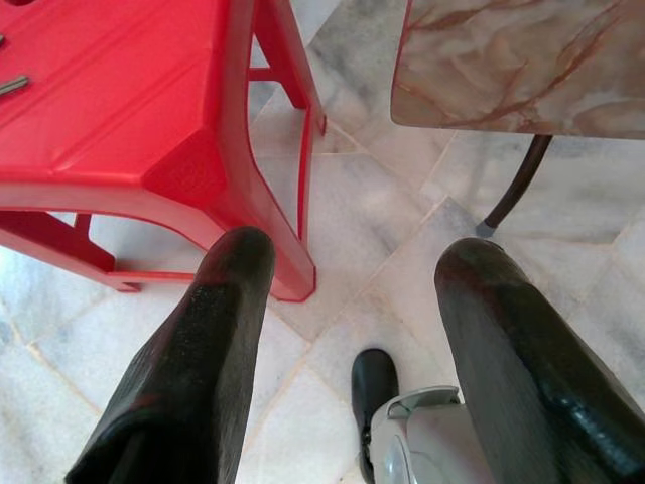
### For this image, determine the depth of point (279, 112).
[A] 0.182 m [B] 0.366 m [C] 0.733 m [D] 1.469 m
[C]

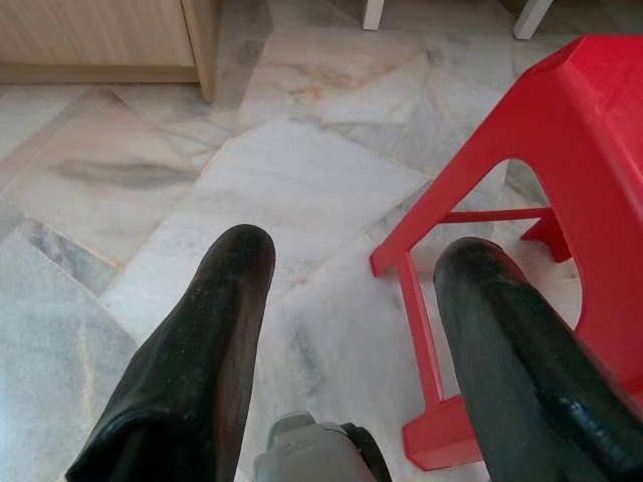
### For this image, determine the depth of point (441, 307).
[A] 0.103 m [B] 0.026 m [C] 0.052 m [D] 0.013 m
[A]

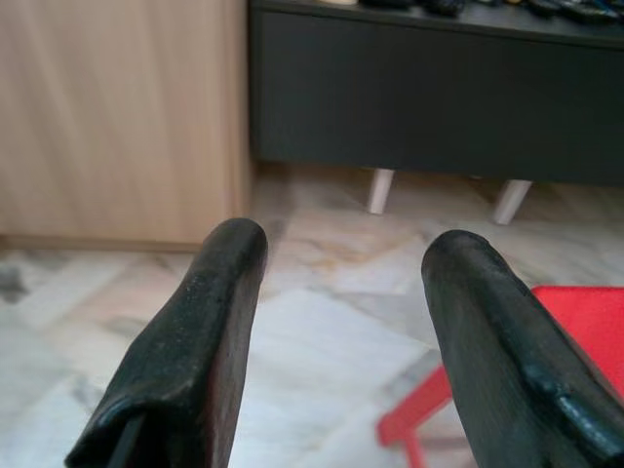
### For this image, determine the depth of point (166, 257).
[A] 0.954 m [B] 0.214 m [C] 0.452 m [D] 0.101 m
[A]

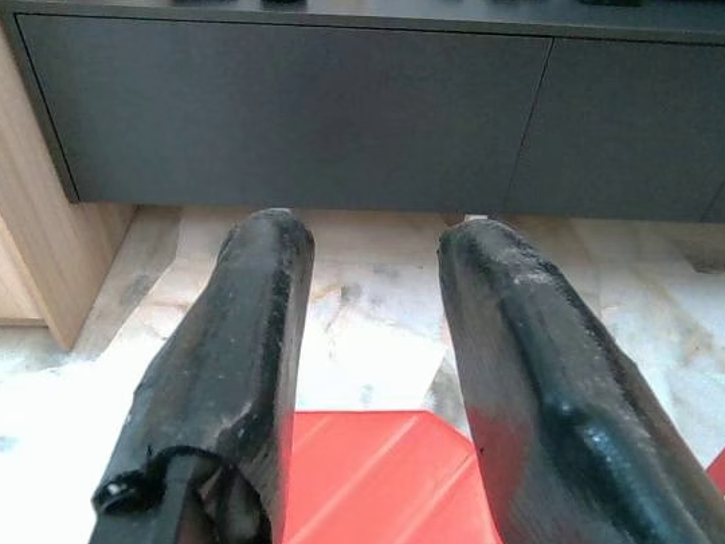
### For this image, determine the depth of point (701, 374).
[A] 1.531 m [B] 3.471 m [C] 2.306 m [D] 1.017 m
[D]

